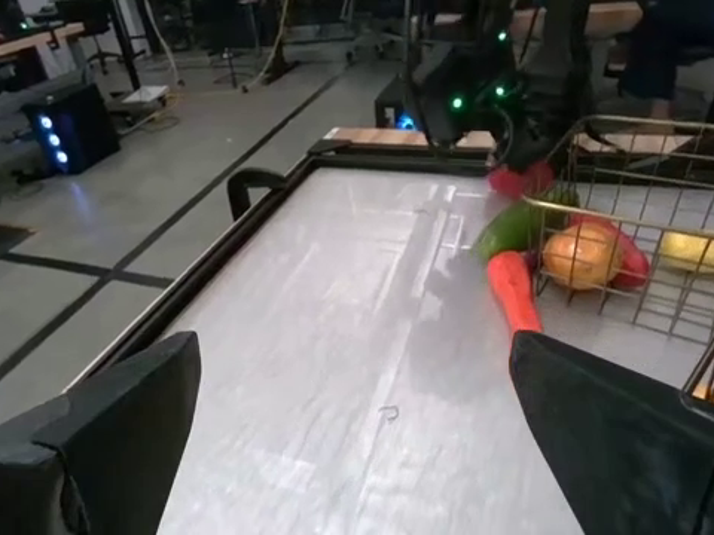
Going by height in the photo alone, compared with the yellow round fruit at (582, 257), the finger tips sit lower.
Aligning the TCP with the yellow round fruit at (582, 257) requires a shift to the right.
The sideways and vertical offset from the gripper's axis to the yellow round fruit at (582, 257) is 24.3 centimeters to the right and 8.6 centimeters down.
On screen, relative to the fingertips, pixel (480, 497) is lower.
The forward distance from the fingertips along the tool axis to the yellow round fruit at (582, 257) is 33.1 centimeters.
